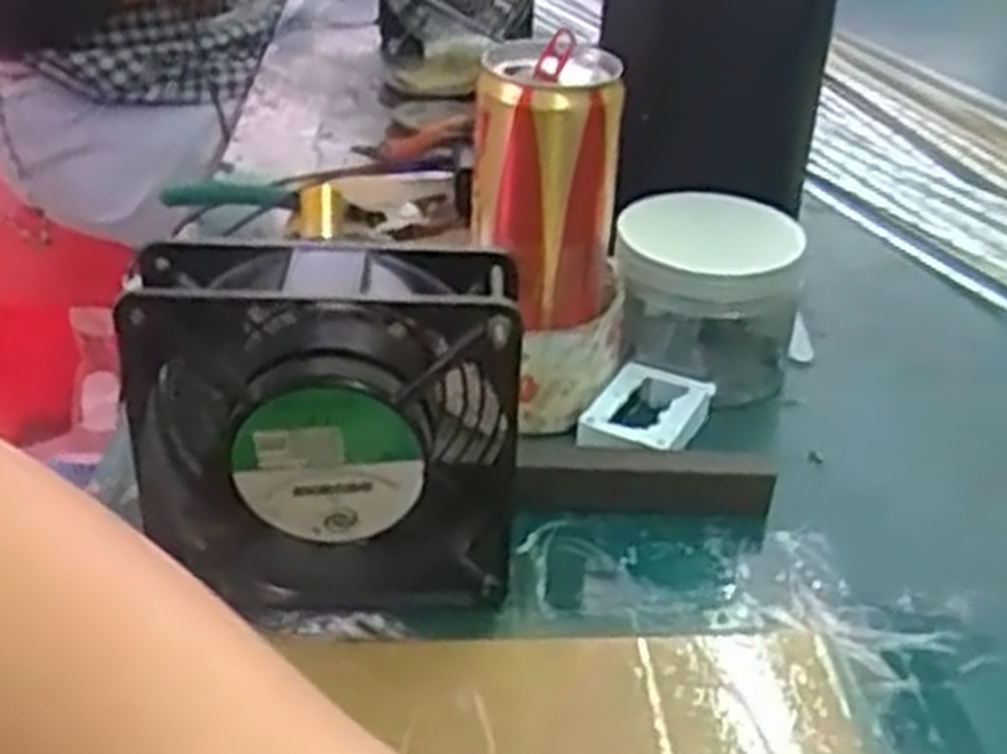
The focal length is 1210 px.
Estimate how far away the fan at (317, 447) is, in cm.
39.9
